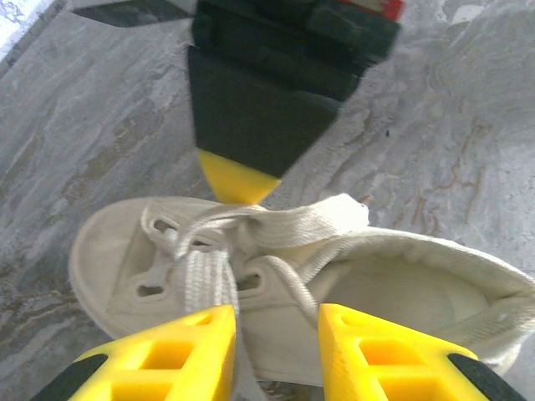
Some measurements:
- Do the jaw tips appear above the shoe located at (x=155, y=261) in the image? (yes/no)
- no
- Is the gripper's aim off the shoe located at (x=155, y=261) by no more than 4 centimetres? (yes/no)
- no
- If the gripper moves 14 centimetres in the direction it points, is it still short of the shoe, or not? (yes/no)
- no
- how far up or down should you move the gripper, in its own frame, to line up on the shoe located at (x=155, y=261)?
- down 3.7 centimetres
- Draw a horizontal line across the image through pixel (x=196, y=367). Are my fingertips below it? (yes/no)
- no
